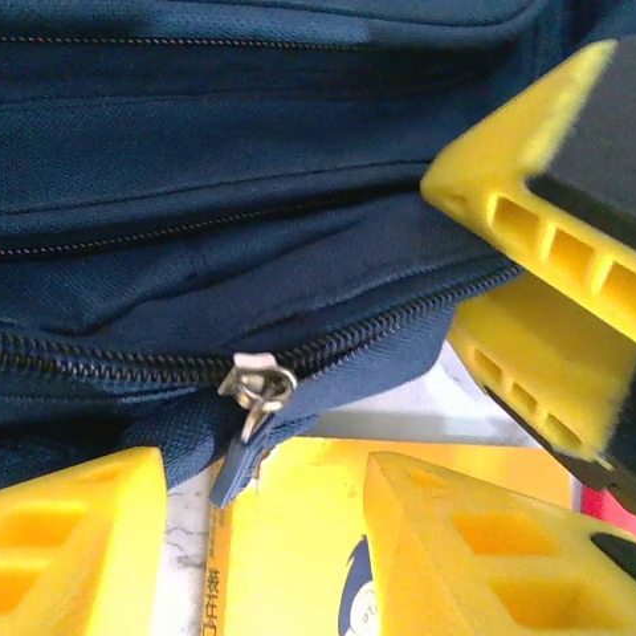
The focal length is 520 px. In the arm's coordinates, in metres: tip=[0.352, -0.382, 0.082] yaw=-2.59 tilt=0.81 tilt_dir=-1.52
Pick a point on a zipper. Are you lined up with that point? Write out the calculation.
Zipper: pixel (37, 353)
Going straight down, the gripper lands at: (244, 471)
Error right in the picture ≈ -0.040 m
Error up in the picture ≈ 0.020 m
Picture right, in the arm's axes = (cos(yaw), sin(yaw)) = (cos(-2.59), sin(-2.59)) = (-0.852, -0.524)
Picture up, in the arm's axes = (-sin(yaw), cos(yaw)) = (0.524, -0.852)
Move = error right × picture right + error up × picture up = -0.040 × (-0.852, -0.524) + 0.020 × (0.524, -0.852) = (0.045, 0.004) m
Target = tip + move = (0.352, -0.382) + (0.045, 0.004) = (0.397, -0.378) m
Distance to move = √(0.045² + 0.004²) = 0.045 m
Lined up (within 0.02 m)? 0.045 ≥ 0.02, so no
